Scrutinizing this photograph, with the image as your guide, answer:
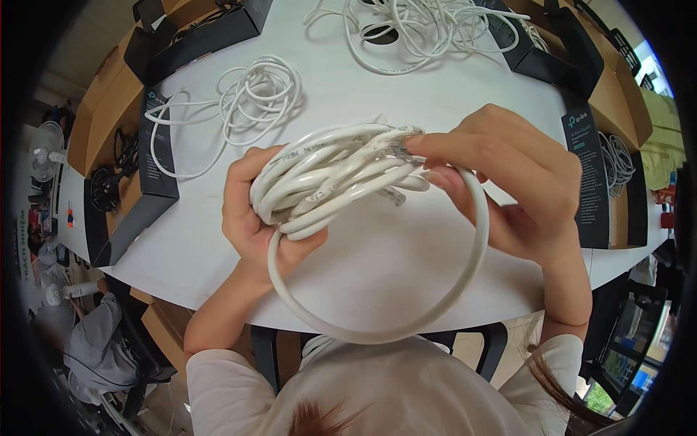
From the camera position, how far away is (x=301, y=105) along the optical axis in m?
0.260

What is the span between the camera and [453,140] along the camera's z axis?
0.084m

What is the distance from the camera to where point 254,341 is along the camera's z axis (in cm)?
39.1

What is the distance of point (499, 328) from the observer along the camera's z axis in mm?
381

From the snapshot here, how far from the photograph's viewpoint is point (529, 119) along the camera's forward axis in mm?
246

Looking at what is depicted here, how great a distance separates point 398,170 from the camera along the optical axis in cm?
10.7

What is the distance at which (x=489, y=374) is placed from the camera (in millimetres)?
360

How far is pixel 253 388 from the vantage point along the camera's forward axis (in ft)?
0.582

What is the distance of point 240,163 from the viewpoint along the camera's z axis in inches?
4.35
